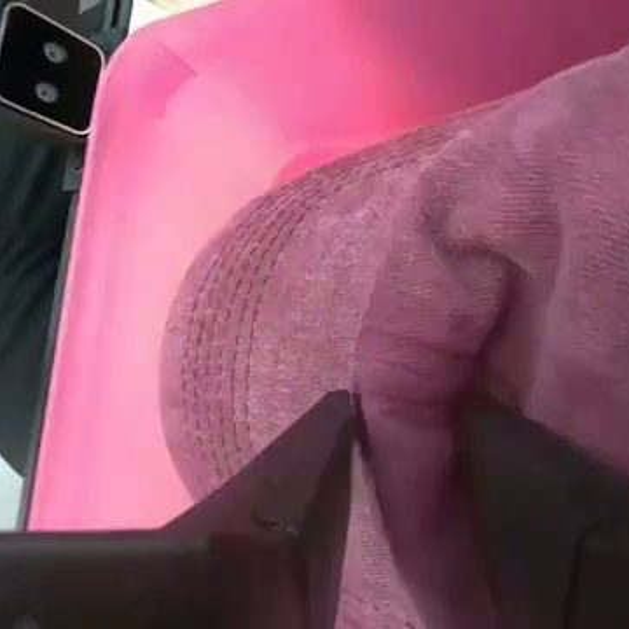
claw alignment to the maroon hat (centimetres; use signs: + is left and up) = -2.8, +3.5
